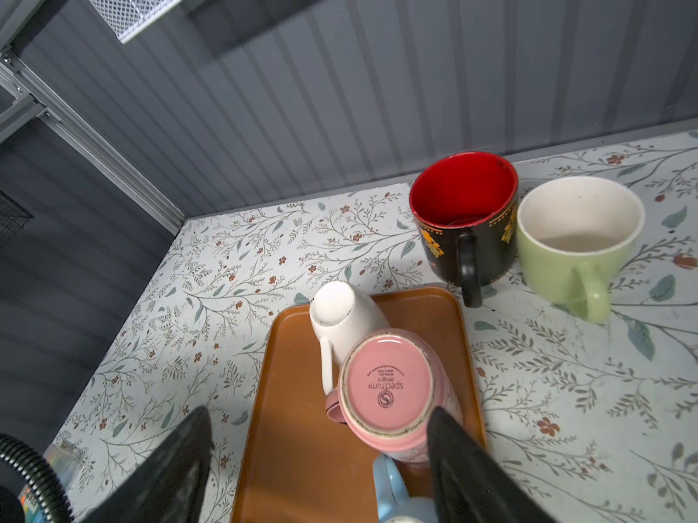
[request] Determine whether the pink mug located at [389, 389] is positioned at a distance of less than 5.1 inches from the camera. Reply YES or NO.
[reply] NO.
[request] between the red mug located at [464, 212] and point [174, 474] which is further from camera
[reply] I'd go with the red mug located at [464, 212].
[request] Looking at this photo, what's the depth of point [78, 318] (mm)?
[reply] Close to 606 millimeters.
